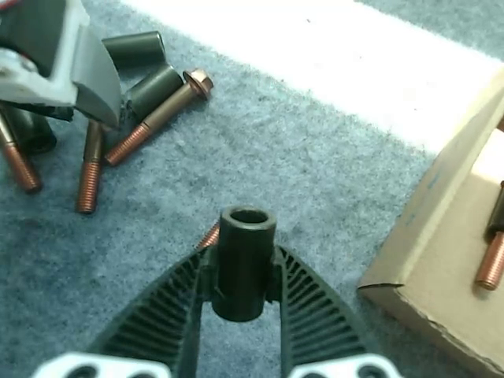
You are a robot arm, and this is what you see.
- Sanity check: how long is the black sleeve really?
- Roughly 0.039 metres at its longest.
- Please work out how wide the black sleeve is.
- Around 0.019 metres, I'd say.
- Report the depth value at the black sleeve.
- The camera is 0.114 metres from the black sleeve.
